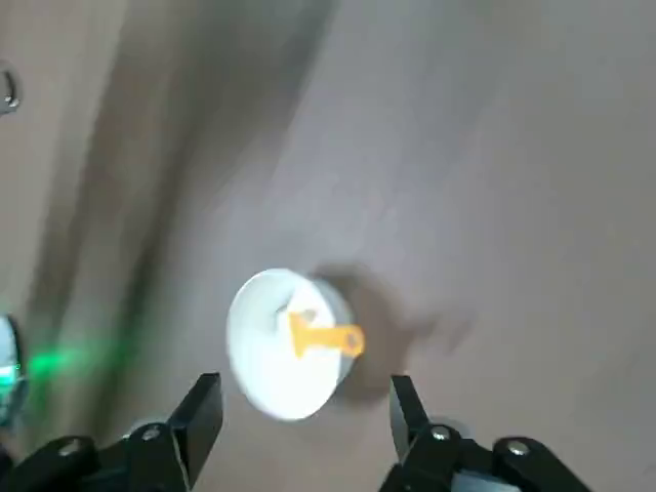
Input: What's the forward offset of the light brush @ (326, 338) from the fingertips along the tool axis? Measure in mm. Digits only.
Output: 139
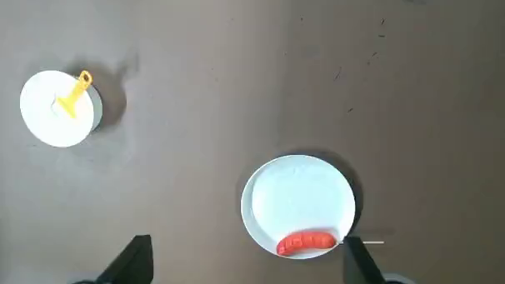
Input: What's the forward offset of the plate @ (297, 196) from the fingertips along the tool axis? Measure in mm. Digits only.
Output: 366
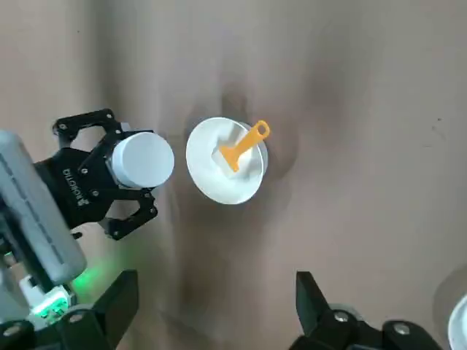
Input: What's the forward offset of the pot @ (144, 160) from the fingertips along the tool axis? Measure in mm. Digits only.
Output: 120
